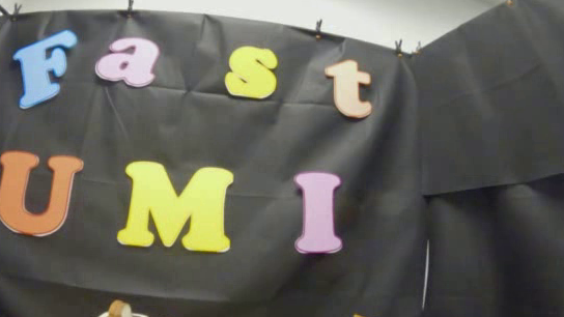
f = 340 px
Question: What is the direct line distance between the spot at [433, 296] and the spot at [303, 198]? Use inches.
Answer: 23.8

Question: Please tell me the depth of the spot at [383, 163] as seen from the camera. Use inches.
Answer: 47.7

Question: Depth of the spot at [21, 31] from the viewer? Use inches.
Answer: 46.1

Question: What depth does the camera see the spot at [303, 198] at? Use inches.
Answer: 42.8

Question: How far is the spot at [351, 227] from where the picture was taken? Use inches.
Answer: 42.9

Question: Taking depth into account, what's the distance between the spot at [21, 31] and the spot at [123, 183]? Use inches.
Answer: 44.3

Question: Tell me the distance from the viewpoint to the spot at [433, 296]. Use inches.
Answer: 39.0

